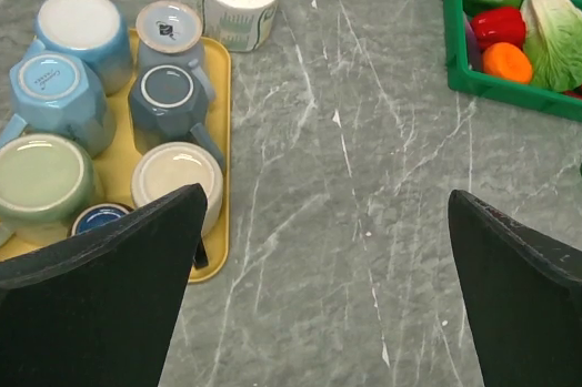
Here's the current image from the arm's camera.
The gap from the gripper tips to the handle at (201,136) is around 0.33 m.
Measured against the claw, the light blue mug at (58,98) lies left.
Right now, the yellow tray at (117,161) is 0.41 m from the gripper tips.
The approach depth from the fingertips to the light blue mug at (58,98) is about 0.19 m.
